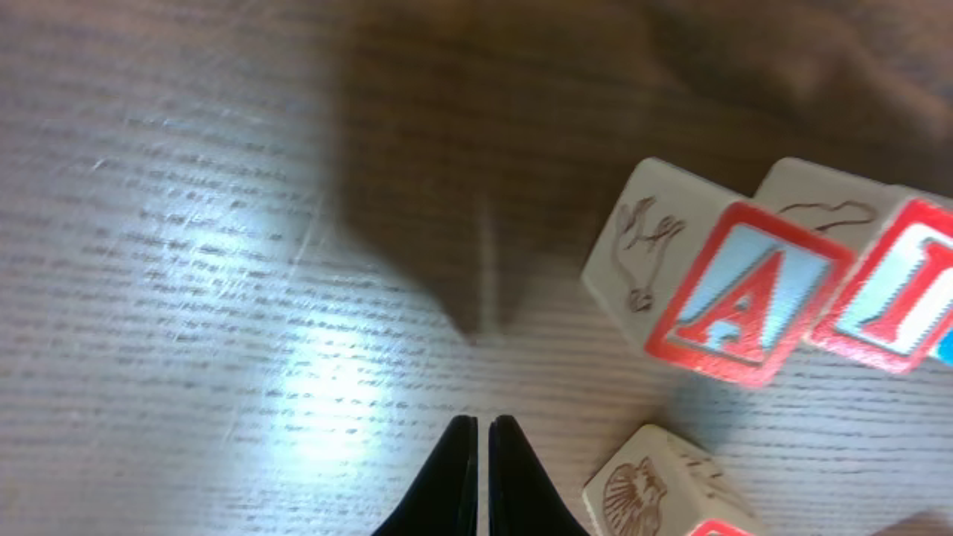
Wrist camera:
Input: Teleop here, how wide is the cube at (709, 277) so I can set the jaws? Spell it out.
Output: One inch
